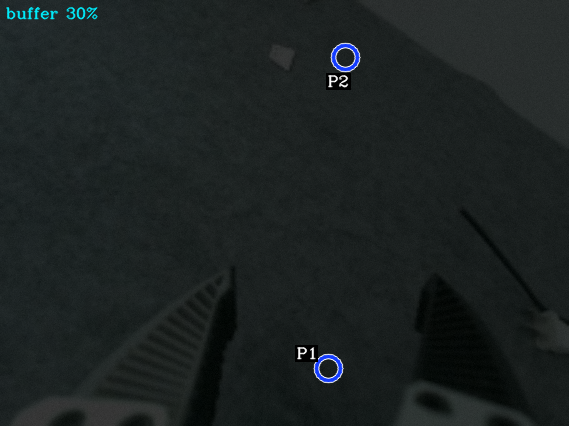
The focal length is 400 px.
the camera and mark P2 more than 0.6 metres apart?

No

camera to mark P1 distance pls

0.179 metres

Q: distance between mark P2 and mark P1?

0.216 metres

